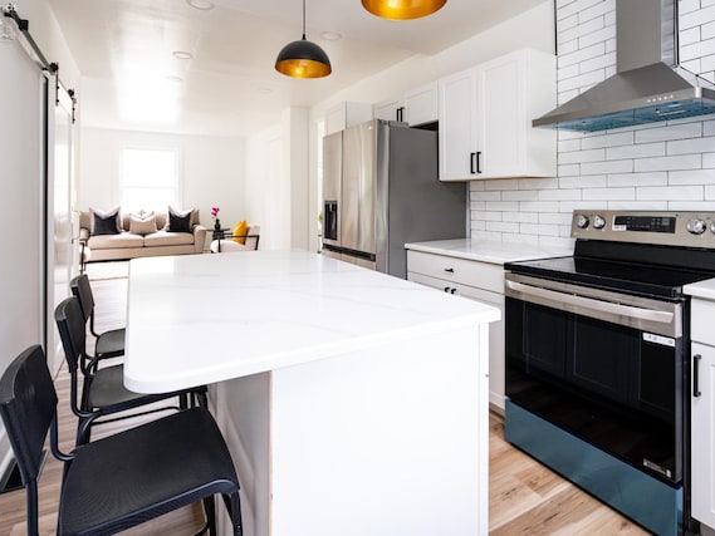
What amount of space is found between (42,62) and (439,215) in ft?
8.59

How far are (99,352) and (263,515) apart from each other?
132 centimetres

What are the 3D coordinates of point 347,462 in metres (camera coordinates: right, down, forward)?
(-0.02, 0.46, 1.07)

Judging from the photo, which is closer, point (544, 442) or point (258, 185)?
point (544, 442)

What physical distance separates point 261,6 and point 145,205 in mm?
7911

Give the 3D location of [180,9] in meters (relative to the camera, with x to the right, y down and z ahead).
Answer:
(-1.25, -1.83, 3.25)

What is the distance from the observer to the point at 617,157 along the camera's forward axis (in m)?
2.36

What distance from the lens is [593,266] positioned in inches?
82.0

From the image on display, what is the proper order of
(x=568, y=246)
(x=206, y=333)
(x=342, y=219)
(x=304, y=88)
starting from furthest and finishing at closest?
(x=304, y=88)
(x=342, y=219)
(x=568, y=246)
(x=206, y=333)

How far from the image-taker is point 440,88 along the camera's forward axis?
317cm

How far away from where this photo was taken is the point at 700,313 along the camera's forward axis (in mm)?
1473

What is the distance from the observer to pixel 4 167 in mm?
2060

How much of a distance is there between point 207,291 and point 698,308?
63.7 inches

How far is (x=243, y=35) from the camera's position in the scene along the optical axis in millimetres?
3765

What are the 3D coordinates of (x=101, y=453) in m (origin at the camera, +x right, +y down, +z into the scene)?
(-0.62, 0.45, 1.13)

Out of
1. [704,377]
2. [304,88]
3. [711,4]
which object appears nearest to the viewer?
[704,377]

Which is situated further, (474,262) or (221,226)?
(221,226)

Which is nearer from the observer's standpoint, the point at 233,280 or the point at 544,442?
the point at 233,280

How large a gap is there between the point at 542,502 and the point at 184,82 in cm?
542

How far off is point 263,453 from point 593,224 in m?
2.13

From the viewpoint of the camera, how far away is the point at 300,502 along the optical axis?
1009mm

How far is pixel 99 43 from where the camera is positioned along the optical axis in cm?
402

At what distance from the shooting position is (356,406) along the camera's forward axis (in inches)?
42.2
